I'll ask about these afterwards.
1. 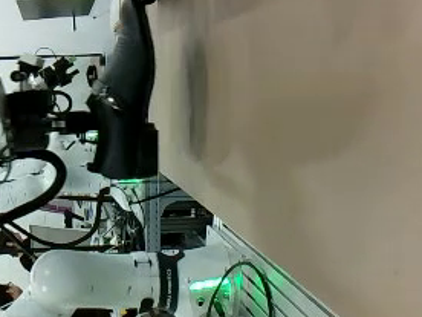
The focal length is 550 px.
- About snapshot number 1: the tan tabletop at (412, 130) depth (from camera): 13 inches
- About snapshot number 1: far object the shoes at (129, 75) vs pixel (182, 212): Pixel (182, 212)
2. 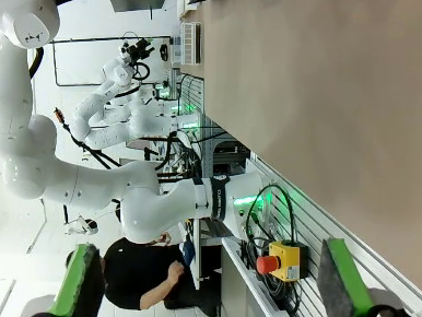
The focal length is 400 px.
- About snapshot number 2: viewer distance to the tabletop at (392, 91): 12 inches
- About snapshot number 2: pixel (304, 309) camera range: 33 inches
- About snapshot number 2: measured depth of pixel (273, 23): 23 inches
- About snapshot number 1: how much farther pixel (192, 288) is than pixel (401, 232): 27 inches
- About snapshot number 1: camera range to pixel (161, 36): 42 inches
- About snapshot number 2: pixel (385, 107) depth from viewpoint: 13 inches
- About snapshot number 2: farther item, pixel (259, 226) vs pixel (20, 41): Pixel (259, 226)
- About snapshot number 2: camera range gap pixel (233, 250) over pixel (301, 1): 31 inches
